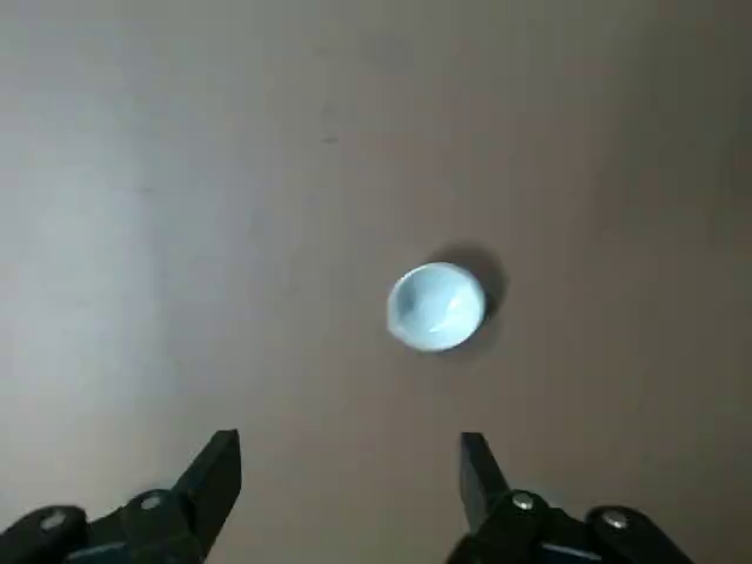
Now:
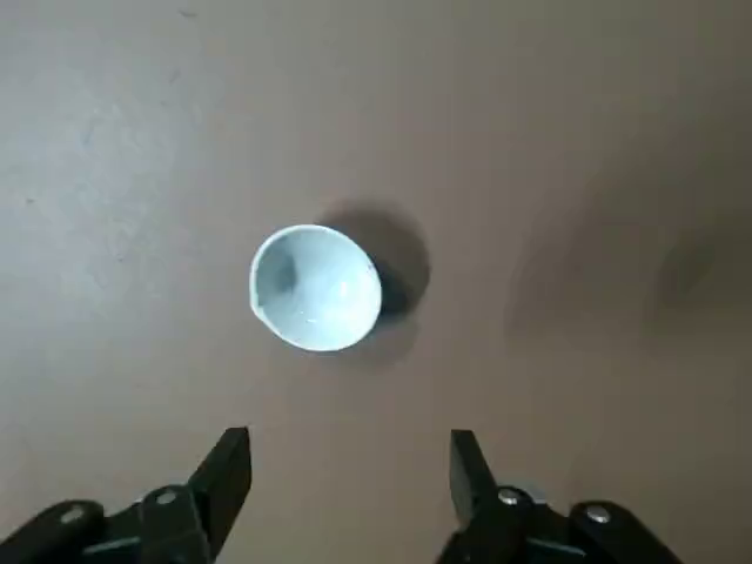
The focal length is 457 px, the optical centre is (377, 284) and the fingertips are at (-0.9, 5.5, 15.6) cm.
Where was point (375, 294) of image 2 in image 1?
[478, 307]
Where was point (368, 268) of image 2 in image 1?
[475, 289]
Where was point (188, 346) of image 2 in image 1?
[334, 361]
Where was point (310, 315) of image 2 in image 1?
[432, 326]
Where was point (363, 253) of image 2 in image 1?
[472, 278]
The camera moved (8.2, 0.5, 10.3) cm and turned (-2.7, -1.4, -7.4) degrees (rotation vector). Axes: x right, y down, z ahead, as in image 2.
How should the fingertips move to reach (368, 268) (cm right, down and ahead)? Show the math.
Same point in image 1: (475, 289)
Lens distortion: small
Corrected for the turn = (475, 289) rotated by (2.7, 1.4, 7.4) degrees = (487, 281)
Disparity in x = 487 - 368 = 119 px
Pixels from centre = 487 - 377 = 110 px
Depth = (focal length * move right - pixels from centre * move ahead) / disparity = (457 * 8.2 - 110 * 10.3) / 119 = (3747.4 - 1133) / 119 = 2614.4 / 119 = 22.0 cm
Right of the camera = (x - centre x) * depth / focal length = (368 - 377) * 22.0 / 457 = -0.4 cm
Down from the camera = (y - centre y) * depth / focal length = (268 - 284) * 22.0 / 457 = -0.8 cm
From the fingertips = (right, down, depth) - fingertips = (-0.4, -0.8, 22.0) - (-0.9, 5.5, 15.6) = (0.5, -6.3, 6.4) cm
Is that point where the fingertips would close? no
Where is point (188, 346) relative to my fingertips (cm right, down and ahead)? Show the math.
Same point in image 1: (334, 361)
Lens distortion: small
Corrected for the turn = (334, 361) rotated by (2.7, 1.4, 7.4) degrees = (337, 334)
Disparity in x = 337 - 188 = 149 px
Pixels from centre = 337 - 377 = -40 px
Depth = (focal length * move right - pixels from centre * move ahead) / disparity = (457 * 8.2 - (-40) * 10.3) / 149 = (3747.4 - (-412)) / 149 = 4159.4 / 149 = 27.9 cm
Right of the camera = (x - centre x) * depth / focal length = (188 - 377) * 27.9 / 457 = -11.5 cm
Down from the camera = (y - centre y) * depth / focal length = (346 - 284) * 27.9 / 457 = 3.8 cm
From the fingertips = (right, down, depth) - fingertips = (-11.5, 3.8, 27.9) - (-0.9, 5.5, 15.6) = (-10.6, -1.7, 12.3) cm
Is that point where the fingertips would close? no
